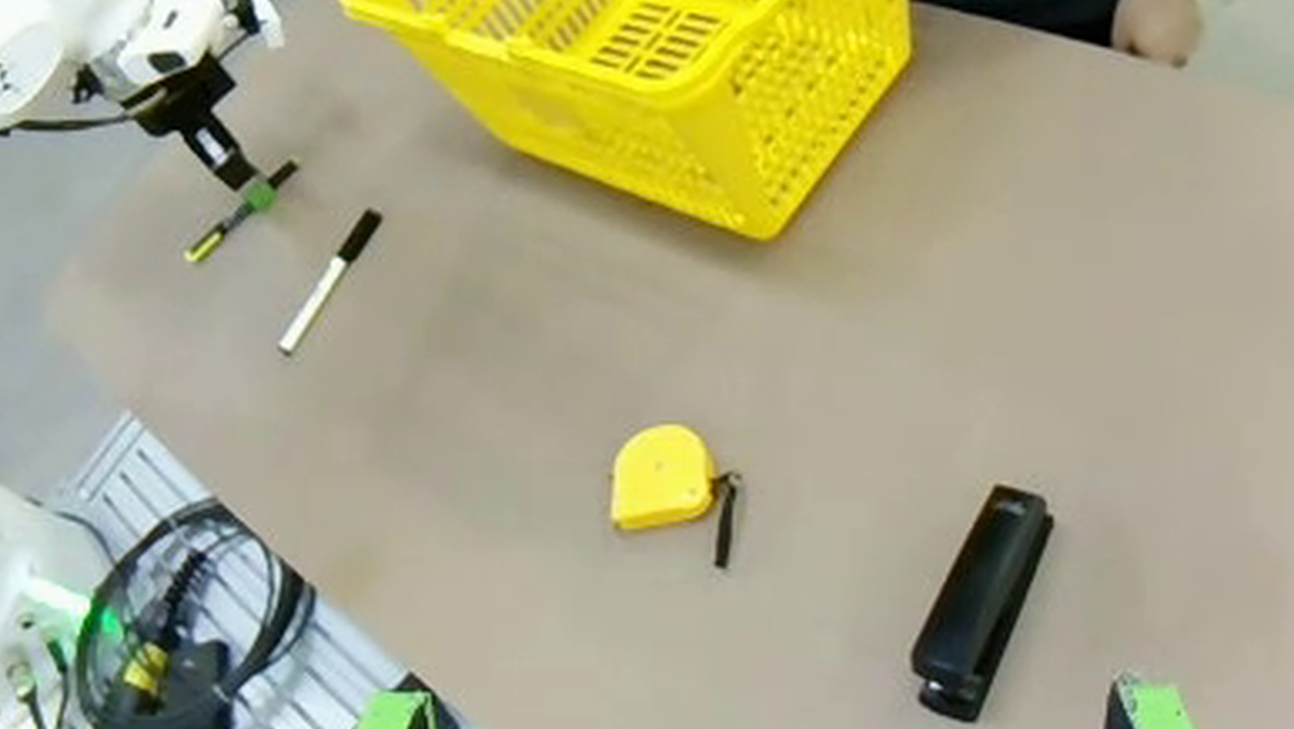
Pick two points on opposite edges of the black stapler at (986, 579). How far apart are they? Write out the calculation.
Actual span ≈ 11.9 cm
Opposite edges: (934, 711), (1021, 494)
Span in the image = √((1021 − 934)² + (711 − 494)²) = 234 px
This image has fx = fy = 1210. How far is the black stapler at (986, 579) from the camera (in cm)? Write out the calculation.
Distance = focal length × actual span ÷ span in the image = 1210 × 11.9 ÷ 234 = 61.5 cm
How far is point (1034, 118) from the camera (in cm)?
79.1
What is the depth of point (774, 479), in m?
0.70
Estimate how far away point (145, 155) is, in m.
2.88
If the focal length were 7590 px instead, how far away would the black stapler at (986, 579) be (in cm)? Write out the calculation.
Distance = focal length × actual span ÷ span in the image = 7590 × 11.9 ÷ 234 = 386.0 cm
